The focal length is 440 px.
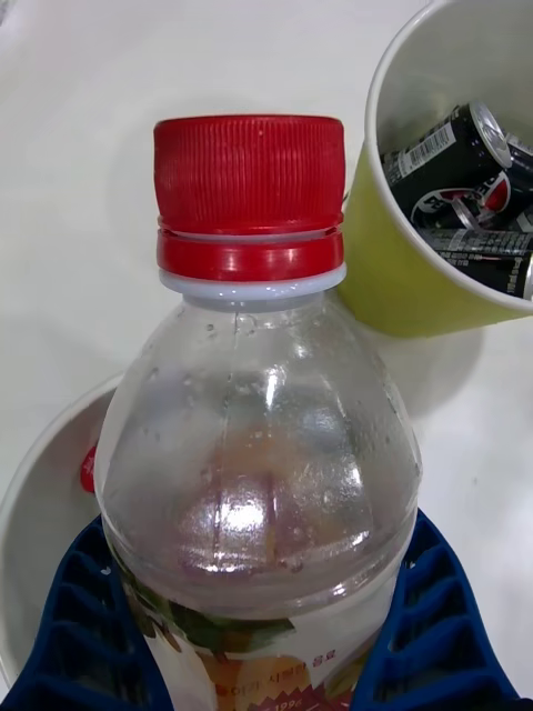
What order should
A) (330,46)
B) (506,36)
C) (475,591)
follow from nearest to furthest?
1. (506,36)
2. (475,591)
3. (330,46)

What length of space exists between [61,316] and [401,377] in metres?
0.354

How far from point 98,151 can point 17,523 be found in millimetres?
404

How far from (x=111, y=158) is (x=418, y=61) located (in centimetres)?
32.8

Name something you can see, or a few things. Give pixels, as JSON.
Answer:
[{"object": "red cap", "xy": [248, 194]}, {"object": "bottle", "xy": [261, 444]}]

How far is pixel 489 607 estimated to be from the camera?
0.426 metres

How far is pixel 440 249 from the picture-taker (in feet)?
0.985

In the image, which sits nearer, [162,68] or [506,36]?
[506,36]

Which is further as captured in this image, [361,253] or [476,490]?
[476,490]

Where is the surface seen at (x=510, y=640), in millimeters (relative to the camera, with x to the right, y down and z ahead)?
(239, 276, 422)

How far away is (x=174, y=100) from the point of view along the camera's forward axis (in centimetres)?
49.1

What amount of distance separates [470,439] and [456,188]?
0.259 m

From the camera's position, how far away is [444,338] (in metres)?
0.461

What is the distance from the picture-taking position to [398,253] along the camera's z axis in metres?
0.264

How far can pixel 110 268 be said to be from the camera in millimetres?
452

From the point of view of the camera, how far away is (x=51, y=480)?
238 mm

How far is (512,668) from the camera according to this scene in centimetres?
41.9

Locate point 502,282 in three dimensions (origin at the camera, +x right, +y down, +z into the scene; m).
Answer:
(0.149, -0.047, 0.273)
